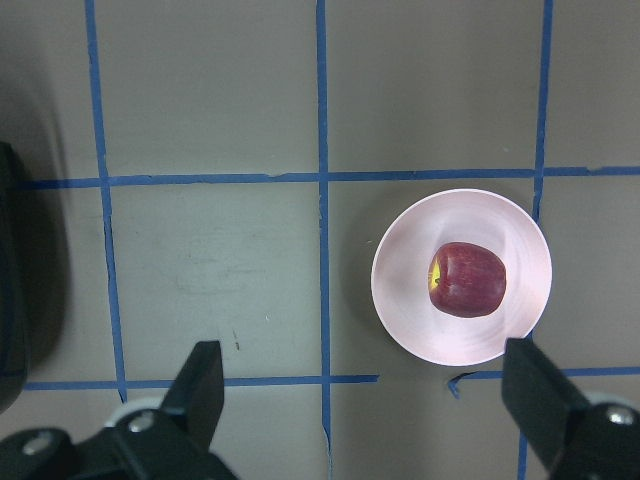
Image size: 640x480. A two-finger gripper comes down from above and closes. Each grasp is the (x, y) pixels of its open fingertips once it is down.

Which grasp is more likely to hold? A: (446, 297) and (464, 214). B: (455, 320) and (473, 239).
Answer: B

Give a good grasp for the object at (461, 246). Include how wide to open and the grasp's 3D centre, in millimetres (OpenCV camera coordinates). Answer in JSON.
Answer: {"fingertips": [[424, 291], [508, 270]], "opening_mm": 90, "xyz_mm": [144, 45, 488]}

